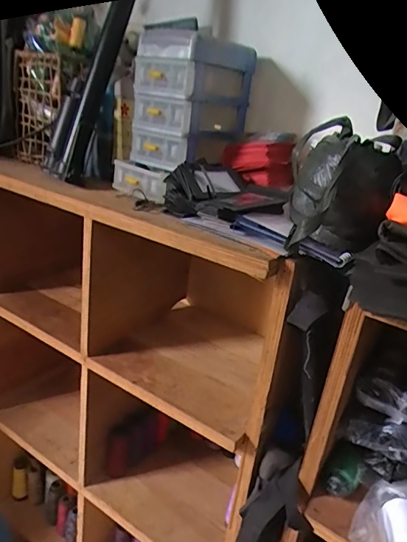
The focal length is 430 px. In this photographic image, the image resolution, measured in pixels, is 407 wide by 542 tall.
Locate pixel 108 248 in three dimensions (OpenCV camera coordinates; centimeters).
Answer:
(-16.6, -3.9, 76.2)

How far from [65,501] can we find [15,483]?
0.643 feet

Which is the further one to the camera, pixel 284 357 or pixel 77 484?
pixel 77 484

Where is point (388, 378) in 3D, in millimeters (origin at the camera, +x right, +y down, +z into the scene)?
(254, 147, 595)

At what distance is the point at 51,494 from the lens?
112.9 centimetres

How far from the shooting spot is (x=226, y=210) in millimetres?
588

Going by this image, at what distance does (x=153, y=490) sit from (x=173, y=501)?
4.9 cm

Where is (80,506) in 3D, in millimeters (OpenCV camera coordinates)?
(-262, 502, 926)

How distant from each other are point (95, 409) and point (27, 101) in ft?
2.071

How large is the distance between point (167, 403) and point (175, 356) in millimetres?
135

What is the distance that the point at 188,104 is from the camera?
69.5 cm

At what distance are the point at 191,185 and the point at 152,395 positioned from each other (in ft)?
1.154

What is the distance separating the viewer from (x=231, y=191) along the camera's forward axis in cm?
69.8

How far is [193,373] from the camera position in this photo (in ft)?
2.595

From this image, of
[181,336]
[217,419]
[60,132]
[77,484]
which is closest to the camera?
[217,419]

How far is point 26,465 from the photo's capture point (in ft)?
3.827

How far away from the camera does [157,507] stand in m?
0.903

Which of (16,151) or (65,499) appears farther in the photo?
(65,499)

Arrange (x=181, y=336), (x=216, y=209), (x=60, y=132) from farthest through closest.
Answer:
(x=181, y=336), (x=60, y=132), (x=216, y=209)

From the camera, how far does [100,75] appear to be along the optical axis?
75.9 centimetres

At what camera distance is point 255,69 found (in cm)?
78.4

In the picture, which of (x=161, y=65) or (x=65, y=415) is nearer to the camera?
(x=161, y=65)

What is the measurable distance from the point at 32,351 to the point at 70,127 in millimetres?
588
